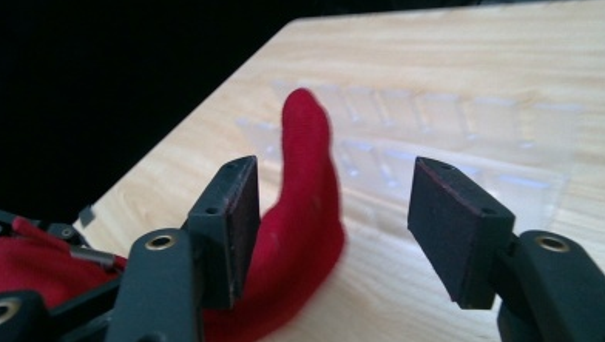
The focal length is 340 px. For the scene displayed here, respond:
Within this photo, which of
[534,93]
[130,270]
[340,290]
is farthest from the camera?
[534,93]

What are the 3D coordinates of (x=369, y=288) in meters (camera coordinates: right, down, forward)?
(0.051, 0.089, 0.251)

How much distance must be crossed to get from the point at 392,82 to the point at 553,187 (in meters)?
0.220

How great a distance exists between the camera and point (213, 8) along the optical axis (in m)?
0.950

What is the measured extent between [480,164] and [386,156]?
0.093m

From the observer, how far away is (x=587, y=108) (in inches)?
10.89

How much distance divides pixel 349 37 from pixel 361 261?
39.0cm

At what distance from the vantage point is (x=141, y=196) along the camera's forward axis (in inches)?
18.85

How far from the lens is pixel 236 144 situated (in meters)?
0.464

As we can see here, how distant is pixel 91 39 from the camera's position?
788 mm

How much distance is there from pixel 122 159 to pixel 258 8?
59.9 cm

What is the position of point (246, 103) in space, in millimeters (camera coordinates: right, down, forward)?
(-88, -106, 528)

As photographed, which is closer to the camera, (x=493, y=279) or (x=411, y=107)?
(x=493, y=279)

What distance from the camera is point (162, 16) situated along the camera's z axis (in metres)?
0.871

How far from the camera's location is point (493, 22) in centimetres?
40.9

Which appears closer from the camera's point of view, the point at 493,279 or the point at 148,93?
the point at 493,279

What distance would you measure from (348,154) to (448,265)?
0.202 m

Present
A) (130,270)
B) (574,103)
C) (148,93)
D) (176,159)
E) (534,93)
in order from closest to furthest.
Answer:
(130,270) → (574,103) → (534,93) → (176,159) → (148,93)

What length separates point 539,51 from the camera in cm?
34.4

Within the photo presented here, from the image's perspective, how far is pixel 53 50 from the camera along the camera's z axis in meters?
0.752

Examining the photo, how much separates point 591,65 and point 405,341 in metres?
0.303

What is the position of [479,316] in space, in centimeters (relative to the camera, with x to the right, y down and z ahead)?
(11.3, 9.3, 21.0)

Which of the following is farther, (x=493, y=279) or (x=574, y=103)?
(x=574, y=103)
